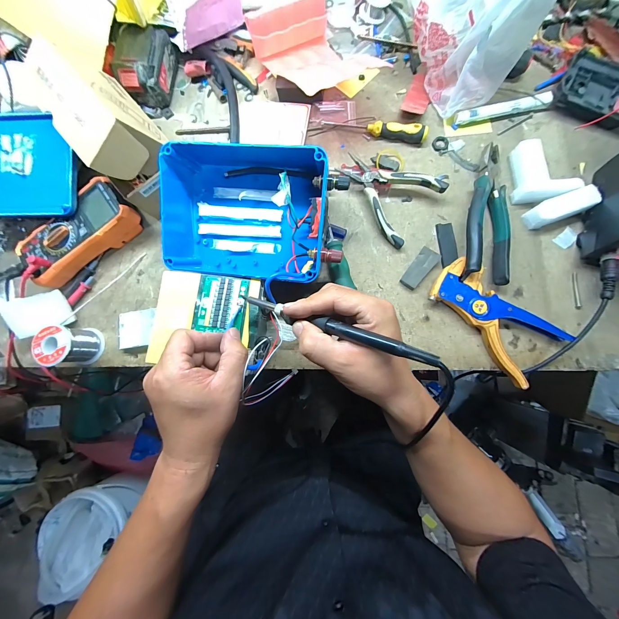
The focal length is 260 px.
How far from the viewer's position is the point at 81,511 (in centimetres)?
88.5

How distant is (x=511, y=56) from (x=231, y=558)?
686 millimetres

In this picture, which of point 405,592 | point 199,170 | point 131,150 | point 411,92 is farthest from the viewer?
point 411,92

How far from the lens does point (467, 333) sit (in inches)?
13.64

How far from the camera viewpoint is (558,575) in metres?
0.242

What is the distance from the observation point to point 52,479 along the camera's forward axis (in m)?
0.985

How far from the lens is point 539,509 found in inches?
32.01

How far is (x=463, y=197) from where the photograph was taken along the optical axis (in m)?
0.375

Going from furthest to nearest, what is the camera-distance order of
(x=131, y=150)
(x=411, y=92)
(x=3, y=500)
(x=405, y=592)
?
(x=3, y=500), (x=411, y=92), (x=131, y=150), (x=405, y=592)

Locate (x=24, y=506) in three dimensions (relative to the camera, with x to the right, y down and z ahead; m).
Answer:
(-1.116, 0.771, 1.031)

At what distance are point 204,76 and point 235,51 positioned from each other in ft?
0.229

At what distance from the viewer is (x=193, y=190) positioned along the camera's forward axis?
37.7 cm

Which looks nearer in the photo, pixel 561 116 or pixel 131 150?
pixel 131 150

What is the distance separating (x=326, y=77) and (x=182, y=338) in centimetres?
36.0

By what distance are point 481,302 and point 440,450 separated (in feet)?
0.609

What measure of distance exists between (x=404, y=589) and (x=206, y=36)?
0.754 meters

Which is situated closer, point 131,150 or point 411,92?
point 131,150

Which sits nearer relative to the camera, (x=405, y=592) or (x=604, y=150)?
(x=405, y=592)

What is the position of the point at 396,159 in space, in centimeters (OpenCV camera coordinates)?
(13.1, -22.4, 39.5)

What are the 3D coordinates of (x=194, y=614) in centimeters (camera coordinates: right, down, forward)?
(-9.9, 26.3, 22.7)

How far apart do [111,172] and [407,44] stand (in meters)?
0.481

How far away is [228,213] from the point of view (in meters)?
0.378

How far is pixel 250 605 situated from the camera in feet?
0.739
